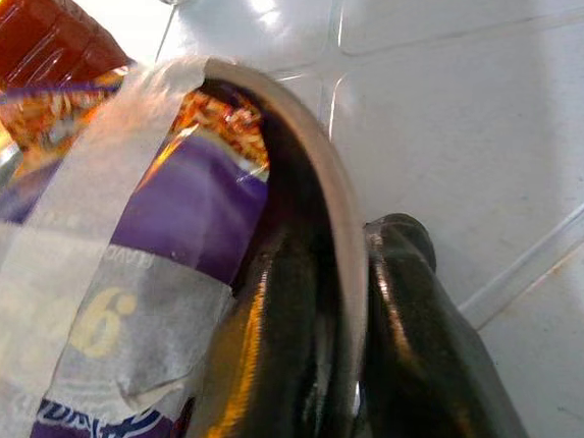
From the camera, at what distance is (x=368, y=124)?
5.07 inches

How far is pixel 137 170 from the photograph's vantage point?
10.0cm

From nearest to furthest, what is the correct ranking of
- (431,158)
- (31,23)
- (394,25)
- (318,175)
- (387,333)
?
(387,333)
(318,175)
(431,158)
(394,25)
(31,23)

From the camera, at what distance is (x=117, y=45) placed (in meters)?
0.220

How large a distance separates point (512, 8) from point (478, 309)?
0.296 ft

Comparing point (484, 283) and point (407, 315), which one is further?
point (484, 283)

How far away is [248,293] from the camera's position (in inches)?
2.63

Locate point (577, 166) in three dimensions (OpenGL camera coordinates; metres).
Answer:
(0.066, 0.012, -0.093)

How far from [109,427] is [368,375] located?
0.178 ft

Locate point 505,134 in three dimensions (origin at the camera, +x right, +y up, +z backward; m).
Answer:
(0.055, 0.022, -0.105)

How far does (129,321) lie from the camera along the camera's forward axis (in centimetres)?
8.6

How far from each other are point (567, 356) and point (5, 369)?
11.5 centimetres

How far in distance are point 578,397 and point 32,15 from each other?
9.23 inches

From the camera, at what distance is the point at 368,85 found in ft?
0.448

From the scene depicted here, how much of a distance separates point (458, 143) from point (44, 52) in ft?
0.613

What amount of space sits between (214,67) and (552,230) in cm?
9.2

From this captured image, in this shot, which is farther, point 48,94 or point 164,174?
point 48,94

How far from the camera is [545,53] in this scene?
109 millimetres

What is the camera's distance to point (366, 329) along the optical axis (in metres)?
0.066

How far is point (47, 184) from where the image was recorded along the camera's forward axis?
0.357 ft

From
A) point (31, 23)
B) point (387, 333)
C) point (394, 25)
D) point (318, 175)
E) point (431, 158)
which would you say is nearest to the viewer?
point (387, 333)

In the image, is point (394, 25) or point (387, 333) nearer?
point (387, 333)

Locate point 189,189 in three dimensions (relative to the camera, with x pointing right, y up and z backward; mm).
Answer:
(-24, 7, -97)
